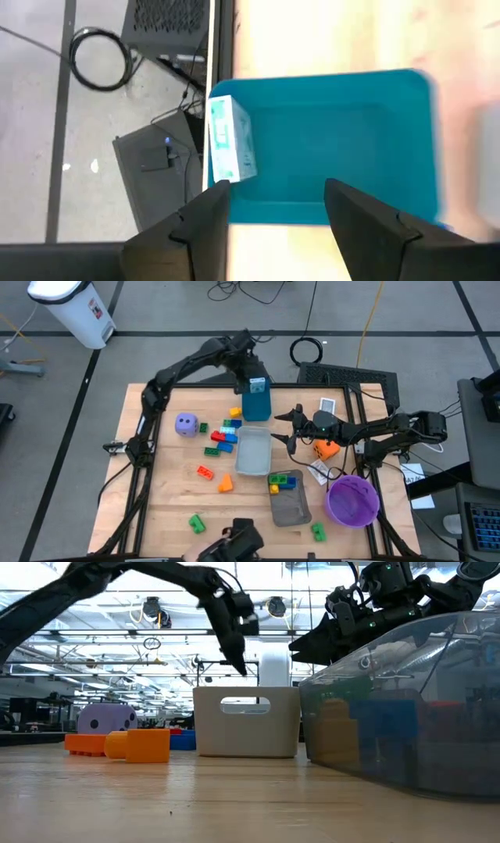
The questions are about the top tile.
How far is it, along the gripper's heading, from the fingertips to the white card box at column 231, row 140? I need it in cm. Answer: 8.6 cm
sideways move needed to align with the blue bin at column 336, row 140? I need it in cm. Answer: 7.9 cm right
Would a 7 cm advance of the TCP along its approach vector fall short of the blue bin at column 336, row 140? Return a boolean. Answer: true
